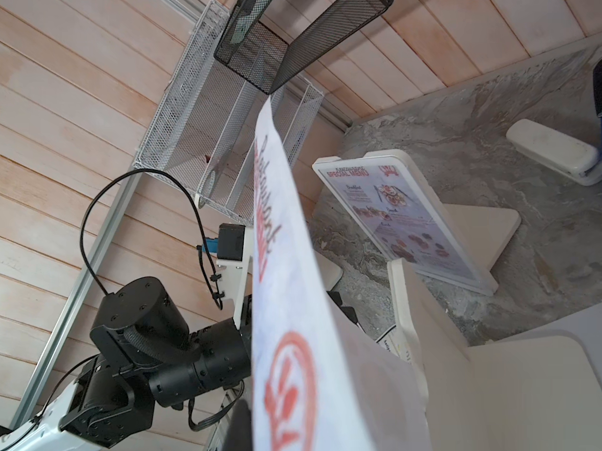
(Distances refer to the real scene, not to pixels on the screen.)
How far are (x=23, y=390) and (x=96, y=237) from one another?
0.35 m

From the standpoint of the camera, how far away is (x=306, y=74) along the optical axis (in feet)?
2.61

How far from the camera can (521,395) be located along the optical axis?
36.0 cm

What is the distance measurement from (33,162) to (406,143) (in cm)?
75.8

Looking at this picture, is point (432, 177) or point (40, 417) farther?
point (432, 177)

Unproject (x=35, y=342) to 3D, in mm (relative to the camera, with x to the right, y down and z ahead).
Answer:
(-575, 237, 610)

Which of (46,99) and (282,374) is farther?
(46,99)

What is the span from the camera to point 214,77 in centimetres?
68.8

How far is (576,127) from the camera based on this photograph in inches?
17.17

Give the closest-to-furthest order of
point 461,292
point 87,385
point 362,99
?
point 87,385 → point 461,292 → point 362,99

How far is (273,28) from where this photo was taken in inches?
27.81

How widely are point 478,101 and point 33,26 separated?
2.746 ft

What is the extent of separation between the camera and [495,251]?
0.44 metres

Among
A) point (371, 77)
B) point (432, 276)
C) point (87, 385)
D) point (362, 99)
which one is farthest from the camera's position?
point (362, 99)

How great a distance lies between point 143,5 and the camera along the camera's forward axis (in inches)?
26.36

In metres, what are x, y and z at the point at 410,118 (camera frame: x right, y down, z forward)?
(0.214, -0.202, 0.695)

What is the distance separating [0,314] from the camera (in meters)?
0.58

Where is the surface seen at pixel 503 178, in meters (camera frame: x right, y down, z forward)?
(0.268, -0.058, 0.480)

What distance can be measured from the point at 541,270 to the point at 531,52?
34.0 cm

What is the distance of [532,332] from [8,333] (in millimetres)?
889

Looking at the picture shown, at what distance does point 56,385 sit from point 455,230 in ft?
2.68

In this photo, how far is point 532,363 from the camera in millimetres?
364

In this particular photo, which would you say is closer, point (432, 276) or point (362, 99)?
point (432, 276)
